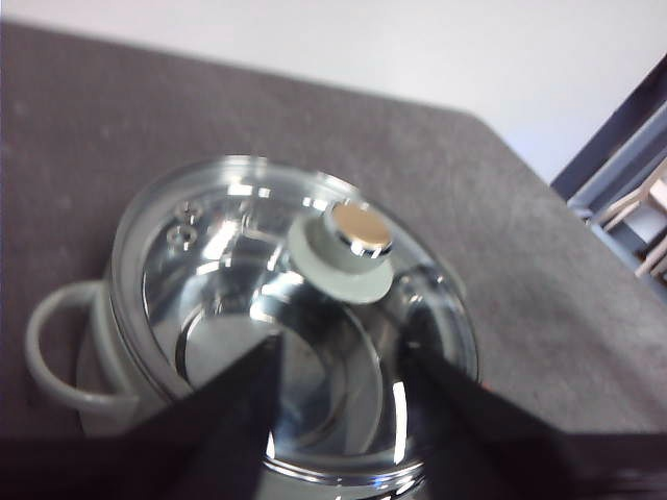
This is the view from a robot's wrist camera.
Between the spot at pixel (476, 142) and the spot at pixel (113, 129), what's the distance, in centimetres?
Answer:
The estimated distance from the spot at pixel (113, 129) to the spot at pixel (476, 142) is 75.4 cm.
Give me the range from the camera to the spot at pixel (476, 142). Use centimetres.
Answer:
From the viewpoint of this photo, the spot at pixel (476, 142) is 103.8 cm away.
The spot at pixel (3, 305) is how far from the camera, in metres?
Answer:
From the lens, the spot at pixel (3, 305) is about 0.354 m away.
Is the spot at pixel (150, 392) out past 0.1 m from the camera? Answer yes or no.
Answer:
yes
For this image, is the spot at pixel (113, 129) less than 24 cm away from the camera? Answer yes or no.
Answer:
no
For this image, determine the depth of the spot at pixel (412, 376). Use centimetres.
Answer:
From the viewpoint of this photo, the spot at pixel (412, 376) is 11.2 cm away.
